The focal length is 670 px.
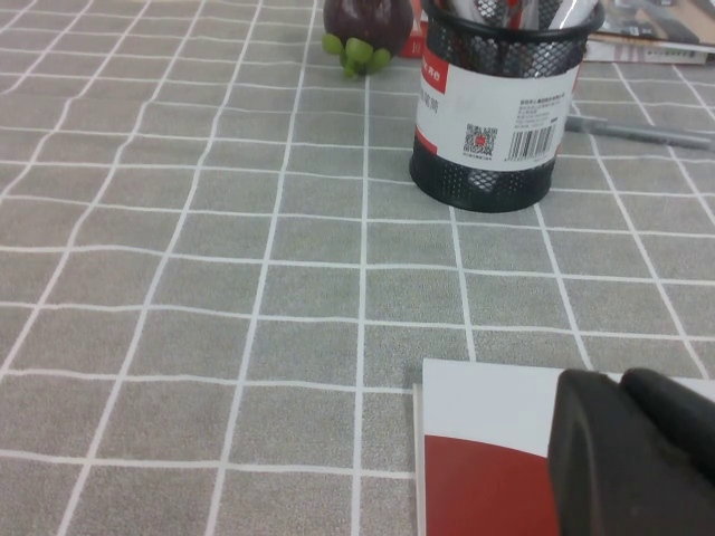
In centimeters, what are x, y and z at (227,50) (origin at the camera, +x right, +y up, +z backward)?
(-9.6, 17.7, -53.1)

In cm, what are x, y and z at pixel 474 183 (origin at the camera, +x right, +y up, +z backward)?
(6.7, 5.1, -36.7)

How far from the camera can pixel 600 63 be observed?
21.15 inches

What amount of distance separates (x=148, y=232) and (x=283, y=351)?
112 millimetres

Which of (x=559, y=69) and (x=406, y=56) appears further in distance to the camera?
(x=406, y=56)

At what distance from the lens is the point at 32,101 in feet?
1.50

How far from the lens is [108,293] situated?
1.043ft

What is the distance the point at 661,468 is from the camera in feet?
0.26

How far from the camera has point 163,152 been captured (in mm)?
413

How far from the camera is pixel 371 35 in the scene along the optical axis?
0.48 m

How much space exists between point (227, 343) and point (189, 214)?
99 millimetres

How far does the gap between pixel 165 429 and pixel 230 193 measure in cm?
16.1

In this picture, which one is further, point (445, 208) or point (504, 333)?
point (445, 208)

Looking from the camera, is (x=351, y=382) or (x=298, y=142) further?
(x=298, y=142)

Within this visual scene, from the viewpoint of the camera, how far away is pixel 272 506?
0.782 ft

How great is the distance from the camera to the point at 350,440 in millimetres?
260

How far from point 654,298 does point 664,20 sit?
12.77 inches

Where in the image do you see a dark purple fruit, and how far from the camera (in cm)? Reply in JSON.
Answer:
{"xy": [368, 22], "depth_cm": 47.6}
